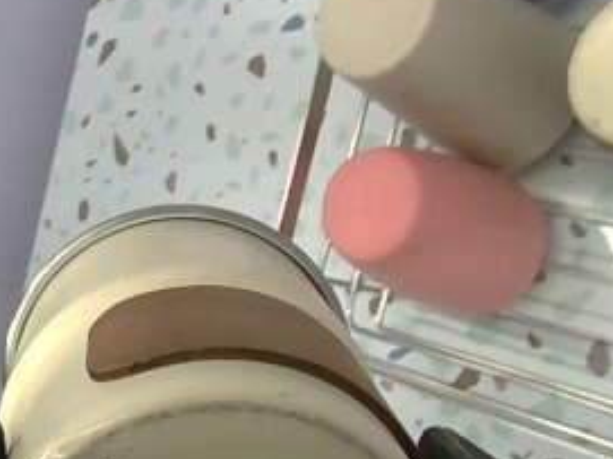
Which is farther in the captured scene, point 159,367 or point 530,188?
point 530,188

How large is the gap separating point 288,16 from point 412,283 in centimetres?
28.0

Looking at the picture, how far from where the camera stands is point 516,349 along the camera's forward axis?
0.49 m

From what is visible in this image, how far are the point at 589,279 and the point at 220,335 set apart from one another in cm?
39.1

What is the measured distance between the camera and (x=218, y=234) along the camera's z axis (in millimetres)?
170

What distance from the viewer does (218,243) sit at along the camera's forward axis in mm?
162

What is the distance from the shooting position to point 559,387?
1.558 ft

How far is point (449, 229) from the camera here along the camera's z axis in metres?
0.41

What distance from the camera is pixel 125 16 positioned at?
2.440ft

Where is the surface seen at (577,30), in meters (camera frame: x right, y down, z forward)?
(0.138, -0.101, 0.487)

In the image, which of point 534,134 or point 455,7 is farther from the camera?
point 534,134

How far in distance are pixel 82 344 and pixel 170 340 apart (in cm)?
1.7

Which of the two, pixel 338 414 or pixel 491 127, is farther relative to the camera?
pixel 491 127

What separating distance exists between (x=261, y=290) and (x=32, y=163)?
2.319 ft

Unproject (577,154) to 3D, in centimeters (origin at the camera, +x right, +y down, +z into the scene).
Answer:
(14.3, -3.8, 49.4)

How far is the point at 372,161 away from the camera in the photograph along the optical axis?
408 millimetres

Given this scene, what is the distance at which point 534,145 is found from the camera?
466mm

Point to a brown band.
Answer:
(202, 326)
